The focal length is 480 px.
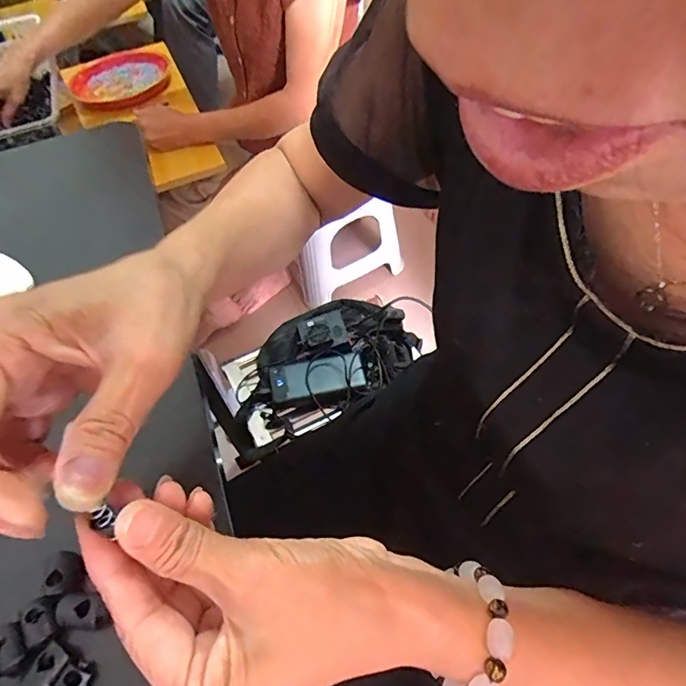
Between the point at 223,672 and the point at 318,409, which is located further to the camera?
the point at 318,409

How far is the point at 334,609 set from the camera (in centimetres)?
16.7

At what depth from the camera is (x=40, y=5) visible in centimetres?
138.1

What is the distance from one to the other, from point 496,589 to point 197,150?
890mm

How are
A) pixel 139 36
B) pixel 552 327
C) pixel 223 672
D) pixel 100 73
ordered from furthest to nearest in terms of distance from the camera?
1. pixel 139 36
2. pixel 100 73
3. pixel 552 327
4. pixel 223 672

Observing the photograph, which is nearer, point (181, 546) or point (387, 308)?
point (181, 546)

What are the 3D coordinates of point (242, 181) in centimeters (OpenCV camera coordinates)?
(-7.3, -11.7, 35.4)

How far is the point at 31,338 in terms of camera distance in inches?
6.71

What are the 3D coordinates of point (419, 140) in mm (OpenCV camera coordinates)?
(44, -117, 283)

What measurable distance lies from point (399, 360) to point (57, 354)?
0.596 metres

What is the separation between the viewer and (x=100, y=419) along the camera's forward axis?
0.572ft

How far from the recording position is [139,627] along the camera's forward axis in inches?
6.52

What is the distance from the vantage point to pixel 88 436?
17.2 centimetres

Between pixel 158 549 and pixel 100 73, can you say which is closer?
pixel 158 549

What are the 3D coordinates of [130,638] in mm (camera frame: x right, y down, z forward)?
(-74, 104, 164)

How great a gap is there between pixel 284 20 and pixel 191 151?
0.271 metres

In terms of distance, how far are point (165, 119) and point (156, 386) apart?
2.681 ft

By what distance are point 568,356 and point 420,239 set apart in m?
1.124

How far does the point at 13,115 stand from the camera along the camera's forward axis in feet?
2.671

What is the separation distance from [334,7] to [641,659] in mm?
810

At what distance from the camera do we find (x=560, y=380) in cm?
23.0

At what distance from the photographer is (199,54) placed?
55.81 inches

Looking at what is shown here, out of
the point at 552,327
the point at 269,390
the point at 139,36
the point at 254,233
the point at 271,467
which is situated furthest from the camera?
the point at 139,36
